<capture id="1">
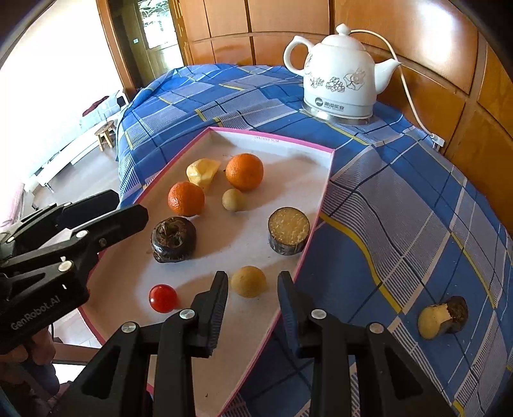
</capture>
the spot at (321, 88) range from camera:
10.6 inches
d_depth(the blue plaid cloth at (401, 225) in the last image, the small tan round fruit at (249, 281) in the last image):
1.5 inches
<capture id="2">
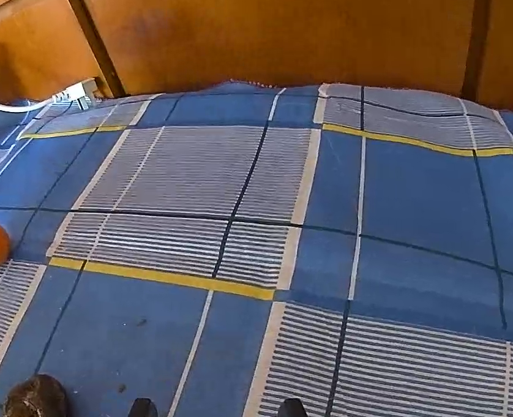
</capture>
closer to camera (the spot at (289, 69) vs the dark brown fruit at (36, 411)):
the dark brown fruit at (36, 411)
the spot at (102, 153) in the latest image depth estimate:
12.6 inches
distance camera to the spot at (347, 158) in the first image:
9.4 inches
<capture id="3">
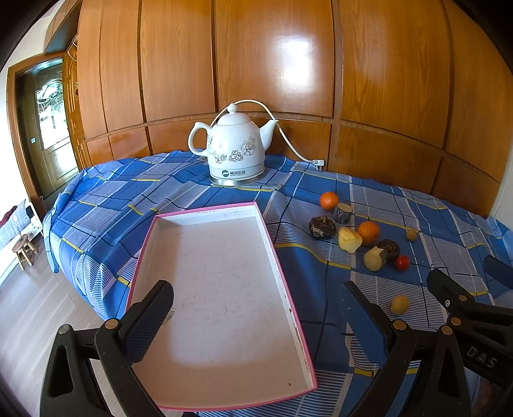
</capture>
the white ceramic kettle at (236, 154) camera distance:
16.9 inches
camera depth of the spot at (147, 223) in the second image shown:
9.9 inches
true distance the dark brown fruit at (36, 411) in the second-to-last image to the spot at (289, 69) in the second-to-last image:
14.0 inches
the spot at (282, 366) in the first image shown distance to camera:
4.7 inches
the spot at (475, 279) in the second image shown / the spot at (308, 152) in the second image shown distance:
5.8 inches
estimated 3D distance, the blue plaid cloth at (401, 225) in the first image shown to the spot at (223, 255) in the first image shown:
8.0 inches
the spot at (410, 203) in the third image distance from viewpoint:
16.1 inches
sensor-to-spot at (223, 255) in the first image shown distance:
7.2 inches
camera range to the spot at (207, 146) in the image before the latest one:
11.8 inches
